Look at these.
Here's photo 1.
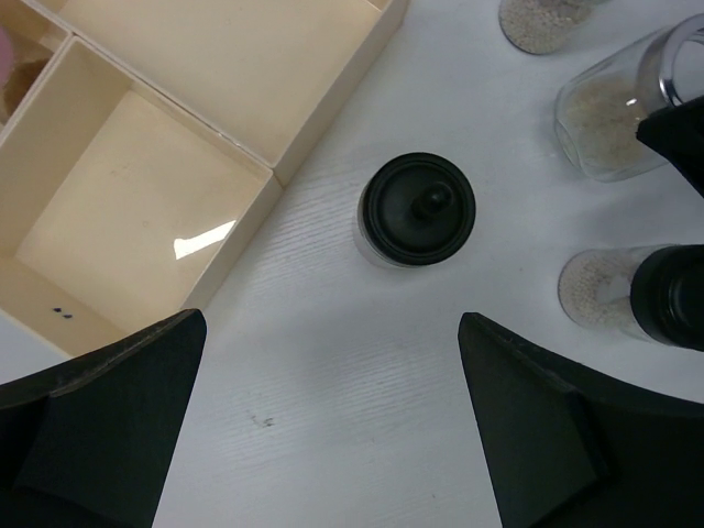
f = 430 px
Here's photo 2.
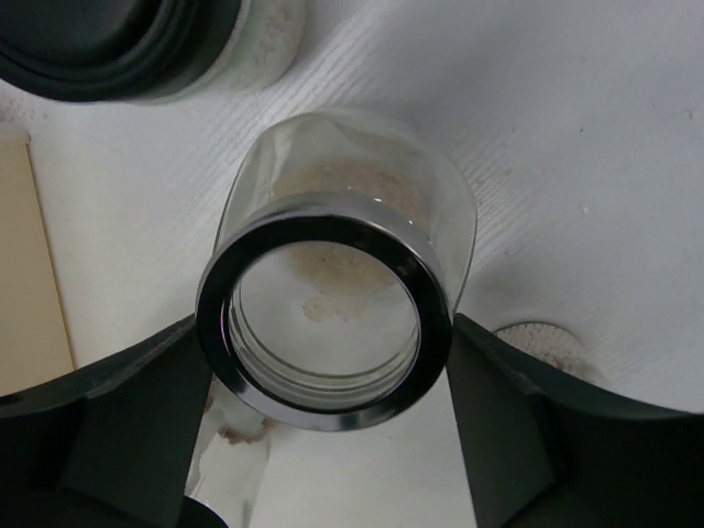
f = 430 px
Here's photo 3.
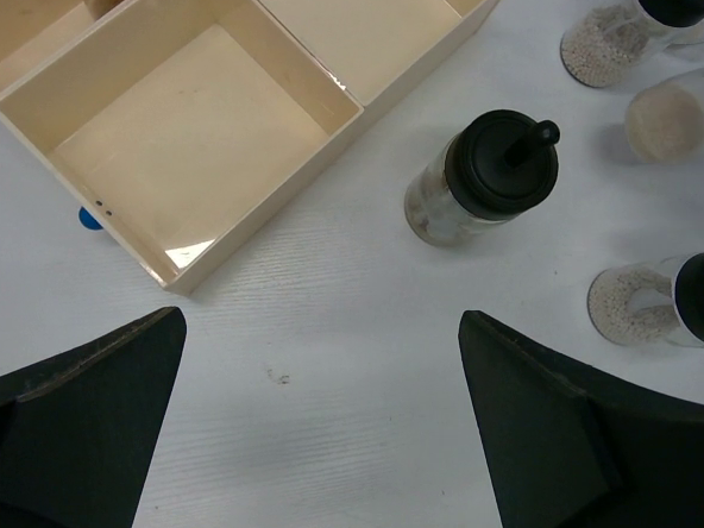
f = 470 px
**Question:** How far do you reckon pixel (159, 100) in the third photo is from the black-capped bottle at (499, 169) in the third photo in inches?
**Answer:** 9.8 inches

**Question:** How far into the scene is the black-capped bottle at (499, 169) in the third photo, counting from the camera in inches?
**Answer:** 10.3 inches

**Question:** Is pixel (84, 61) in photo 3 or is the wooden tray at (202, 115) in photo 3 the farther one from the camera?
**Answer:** the wooden tray at (202, 115) in photo 3

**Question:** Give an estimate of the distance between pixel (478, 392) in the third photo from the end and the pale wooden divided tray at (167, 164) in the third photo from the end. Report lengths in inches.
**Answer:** 11.6 inches

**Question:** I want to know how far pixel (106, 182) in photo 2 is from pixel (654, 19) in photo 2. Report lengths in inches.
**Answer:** 9.8 inches

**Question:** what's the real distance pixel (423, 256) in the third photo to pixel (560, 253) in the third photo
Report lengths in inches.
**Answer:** 4.6 inches

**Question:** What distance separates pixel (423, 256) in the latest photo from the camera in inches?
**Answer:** 14.3 inches

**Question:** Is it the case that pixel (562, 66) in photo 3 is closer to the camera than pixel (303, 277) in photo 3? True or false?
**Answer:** false

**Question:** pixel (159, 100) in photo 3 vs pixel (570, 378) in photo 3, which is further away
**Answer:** pixel (159, 100) in photo 3

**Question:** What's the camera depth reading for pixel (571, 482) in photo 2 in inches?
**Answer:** 2.5 inches

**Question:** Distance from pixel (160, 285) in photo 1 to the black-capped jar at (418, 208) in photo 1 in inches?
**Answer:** 8.6 inches

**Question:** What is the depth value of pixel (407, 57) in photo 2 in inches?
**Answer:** 7.0 inches

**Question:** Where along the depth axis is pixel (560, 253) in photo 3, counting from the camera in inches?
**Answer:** 15.1 inches

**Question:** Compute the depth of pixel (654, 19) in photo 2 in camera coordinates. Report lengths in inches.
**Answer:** 6.5 inches

